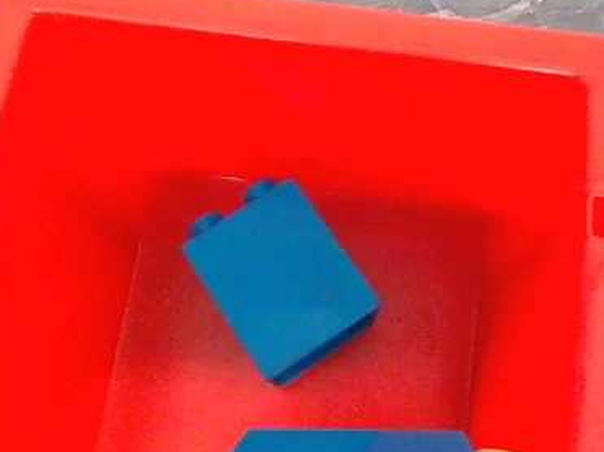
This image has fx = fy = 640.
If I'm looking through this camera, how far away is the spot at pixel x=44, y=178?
I'd estimate 13.5 cm.
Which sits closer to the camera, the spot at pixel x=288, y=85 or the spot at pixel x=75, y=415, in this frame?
The spot at pixel x=288, y=85 is in front.
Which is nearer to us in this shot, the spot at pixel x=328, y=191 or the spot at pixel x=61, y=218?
The spot at pixel x=61, y=218 is nearer.
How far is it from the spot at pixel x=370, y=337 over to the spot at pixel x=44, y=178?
Roughly 9.1 cm.
